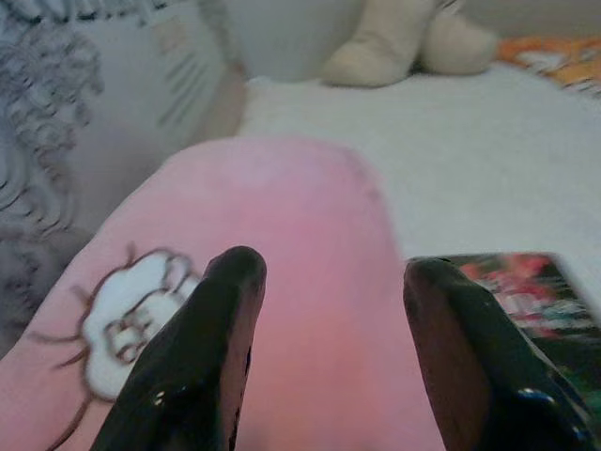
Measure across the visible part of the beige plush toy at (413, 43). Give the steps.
Physical size ≈ 39.1 cm
Opposite edges: (346, 43), (497, 43)
Size in pixels = 497 − 346 = 151 px
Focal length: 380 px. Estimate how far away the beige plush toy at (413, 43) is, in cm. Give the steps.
Depth = focal length × physical size ÷ size in pixels = 380 × 39.1 ÷ 151 = 98.4 cm
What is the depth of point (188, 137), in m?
0.565
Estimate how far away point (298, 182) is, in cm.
29.4
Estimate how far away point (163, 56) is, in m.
0.533
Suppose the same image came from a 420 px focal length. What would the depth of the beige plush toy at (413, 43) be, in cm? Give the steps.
Depth = focal length × physical size ÷ size in pixels = 420 × 39.1 ÷ 151 = 108.8 cm
